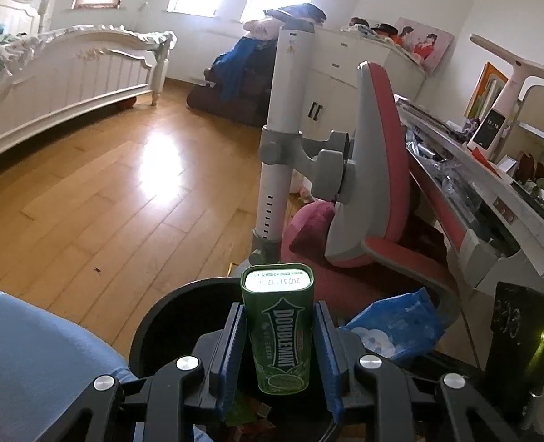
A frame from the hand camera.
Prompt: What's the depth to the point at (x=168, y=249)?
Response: 100.9 centimeters

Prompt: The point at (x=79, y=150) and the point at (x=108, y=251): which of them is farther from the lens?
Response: the point at (x=79, y=150)

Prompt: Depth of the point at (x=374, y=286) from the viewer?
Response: 52.2 centimeters

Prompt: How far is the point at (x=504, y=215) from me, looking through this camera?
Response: 25.7 centimeters

